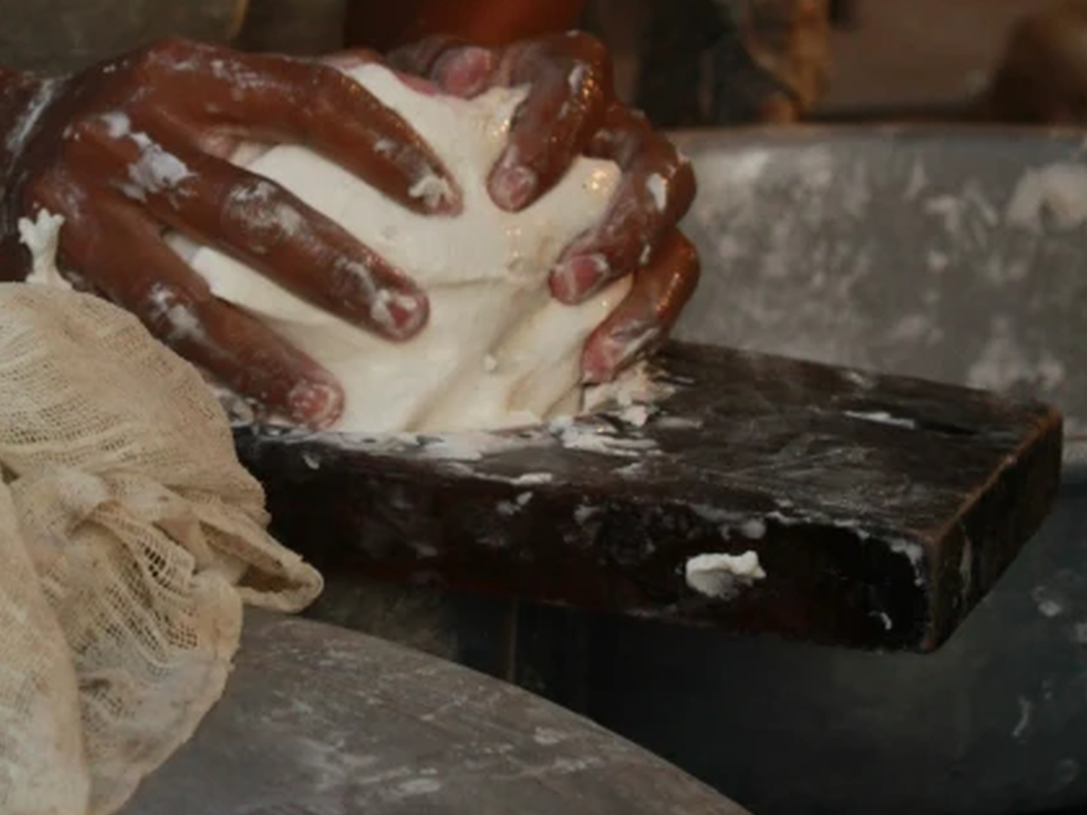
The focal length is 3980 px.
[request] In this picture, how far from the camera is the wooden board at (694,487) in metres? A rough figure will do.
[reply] 1.2 metres
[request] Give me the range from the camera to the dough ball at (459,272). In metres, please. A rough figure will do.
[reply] 1.3 metres
